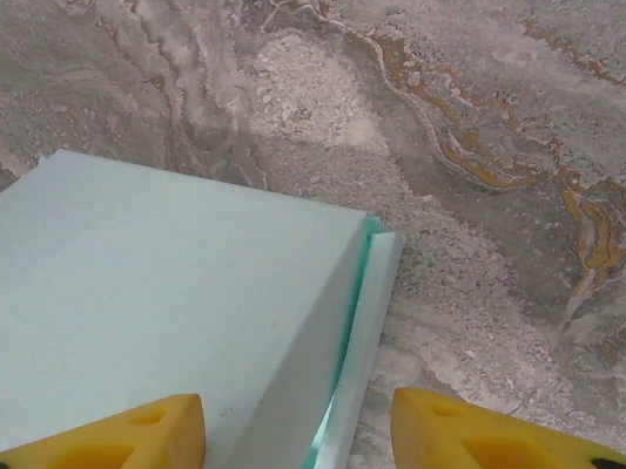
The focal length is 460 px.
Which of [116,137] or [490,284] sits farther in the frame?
[116,137]

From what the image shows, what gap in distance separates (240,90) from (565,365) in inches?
6.74

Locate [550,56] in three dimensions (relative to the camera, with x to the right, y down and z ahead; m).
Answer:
(0.084, -0.063, 0.166)

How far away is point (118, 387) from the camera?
4.32 inches

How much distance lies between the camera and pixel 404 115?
0.599ft

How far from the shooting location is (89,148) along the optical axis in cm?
24.4

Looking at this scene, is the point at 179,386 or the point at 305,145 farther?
the point at 305,145

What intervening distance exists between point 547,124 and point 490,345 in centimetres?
8.0

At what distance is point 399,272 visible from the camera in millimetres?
175

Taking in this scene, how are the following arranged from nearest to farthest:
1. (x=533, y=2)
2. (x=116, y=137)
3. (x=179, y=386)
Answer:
1. (x=179, y=386)
2. (x=533, y=2)
3. (x=116, y=137)

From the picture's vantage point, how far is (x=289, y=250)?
13.4cm

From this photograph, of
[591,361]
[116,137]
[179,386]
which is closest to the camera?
[179,386]

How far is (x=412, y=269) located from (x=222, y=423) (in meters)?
0.10

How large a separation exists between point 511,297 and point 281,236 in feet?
0.28

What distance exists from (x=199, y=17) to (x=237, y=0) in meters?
0.02

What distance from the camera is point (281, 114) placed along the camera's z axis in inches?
8.00

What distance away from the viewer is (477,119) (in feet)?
0.57

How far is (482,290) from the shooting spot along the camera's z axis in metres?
0.16

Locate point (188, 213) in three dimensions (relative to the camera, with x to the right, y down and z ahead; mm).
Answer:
(-42, -7, 152)

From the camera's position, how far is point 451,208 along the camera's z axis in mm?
172

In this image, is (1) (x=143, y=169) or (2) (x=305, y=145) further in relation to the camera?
(2) (x=305, y=145)

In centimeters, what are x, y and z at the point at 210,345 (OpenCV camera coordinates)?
(-2.6, 2.8, 11.5)
